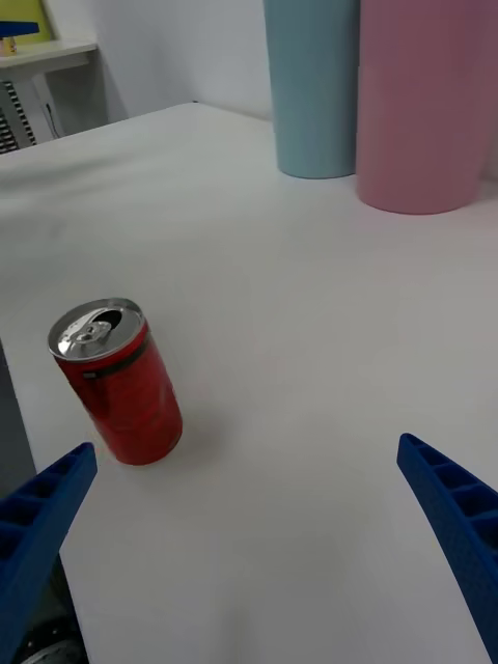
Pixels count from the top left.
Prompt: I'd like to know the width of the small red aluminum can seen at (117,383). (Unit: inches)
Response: 2.0 in

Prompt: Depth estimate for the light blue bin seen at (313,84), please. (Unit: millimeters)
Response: 512 mm

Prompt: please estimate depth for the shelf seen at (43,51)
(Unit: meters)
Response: 1.506 m

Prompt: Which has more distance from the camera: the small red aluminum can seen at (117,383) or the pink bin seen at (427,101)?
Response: The pink bin

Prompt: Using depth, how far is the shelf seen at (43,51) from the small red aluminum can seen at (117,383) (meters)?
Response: 1.823 m

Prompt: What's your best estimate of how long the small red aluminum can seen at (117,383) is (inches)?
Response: 4.3 in

